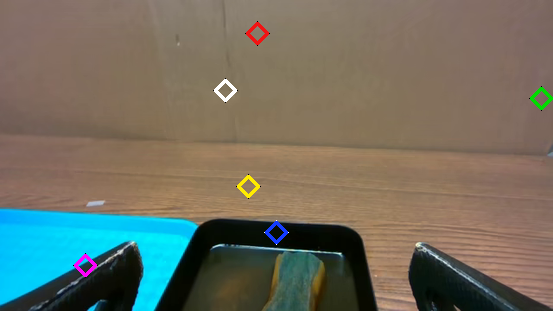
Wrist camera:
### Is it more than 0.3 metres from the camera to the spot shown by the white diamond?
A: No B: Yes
B

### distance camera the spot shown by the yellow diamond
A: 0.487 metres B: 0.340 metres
A

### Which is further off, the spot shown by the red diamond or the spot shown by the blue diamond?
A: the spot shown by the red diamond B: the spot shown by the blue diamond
A

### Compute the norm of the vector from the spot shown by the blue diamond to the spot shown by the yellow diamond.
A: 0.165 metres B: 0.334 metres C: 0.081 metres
A

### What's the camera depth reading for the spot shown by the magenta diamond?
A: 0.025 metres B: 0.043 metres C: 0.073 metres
C

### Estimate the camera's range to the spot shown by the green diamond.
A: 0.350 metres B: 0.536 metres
B

